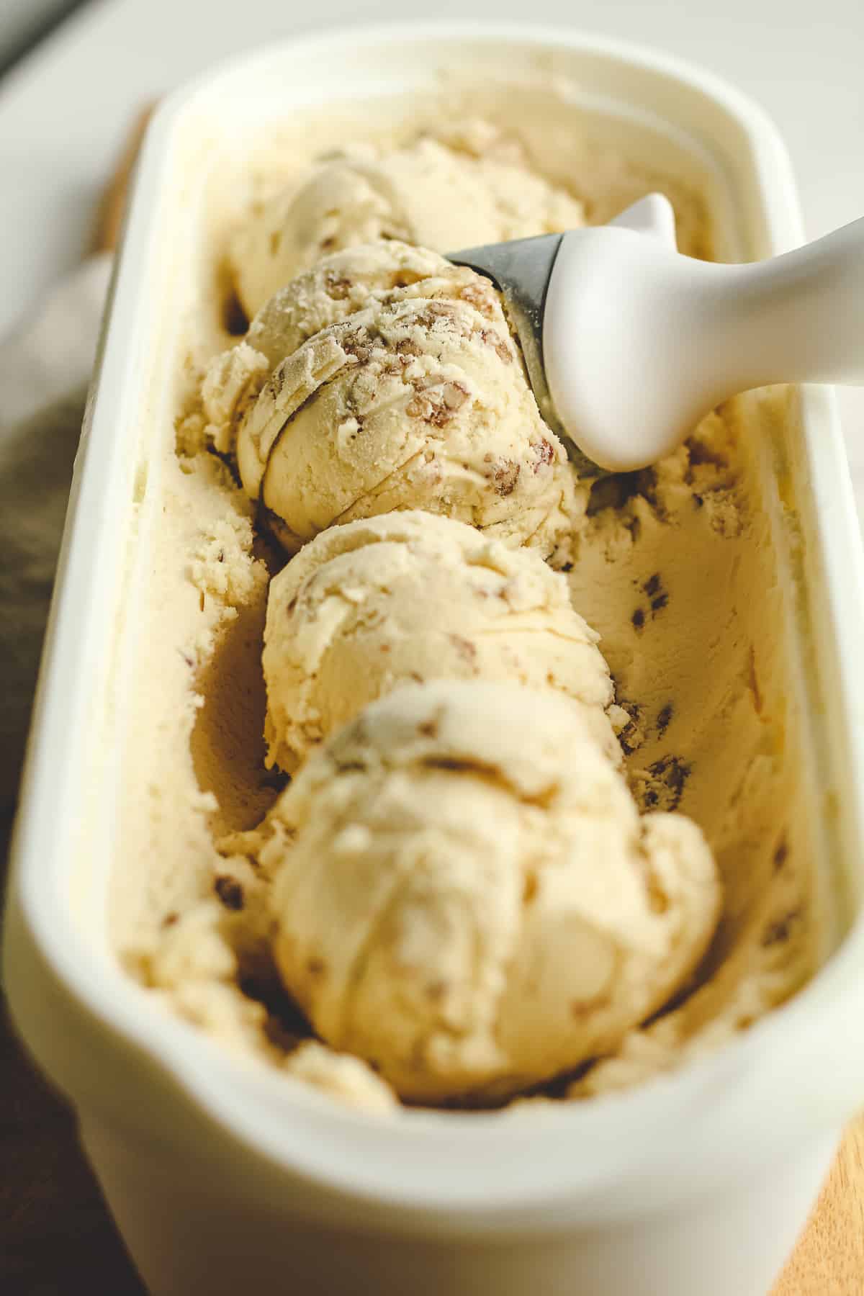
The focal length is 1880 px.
The range from the camera to the scoop of ice cream at (478, 891) is 24 cm.
The scoop of ice cream at (478, 891) has a width of 6 cm.
